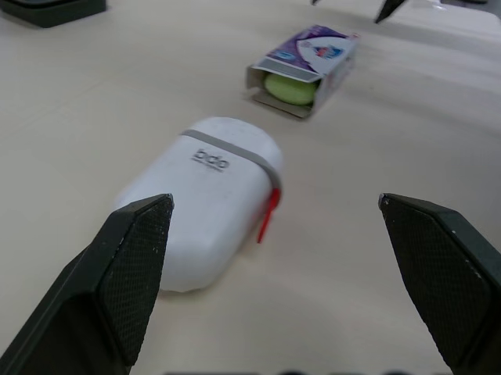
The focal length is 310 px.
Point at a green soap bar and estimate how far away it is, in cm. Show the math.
Position in the image: (296, 93)
Edges: (263, 84), (314, 96)
Apparent size = sqrt((314 - 263)**2 + (96 - 84)**2) = 52 px
True size ~ 4.7 cm
Depth = focal length * true size / apparent size = 310 * 4.7 / 52 = 28.0 cm
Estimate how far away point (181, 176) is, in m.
0.154
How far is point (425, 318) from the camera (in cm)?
7.6
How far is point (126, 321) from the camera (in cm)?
6.5
